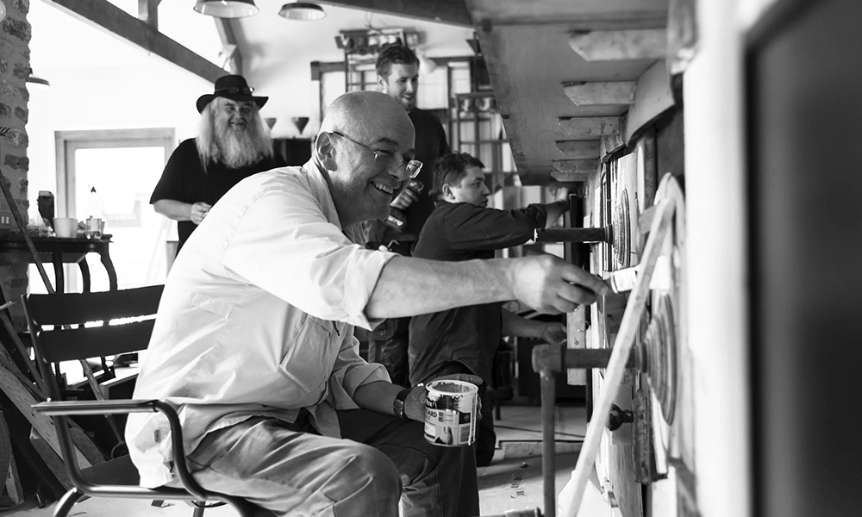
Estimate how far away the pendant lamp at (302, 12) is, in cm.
603.1
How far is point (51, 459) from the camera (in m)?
2.73
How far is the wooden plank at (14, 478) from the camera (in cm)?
270.9
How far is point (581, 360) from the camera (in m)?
1.00
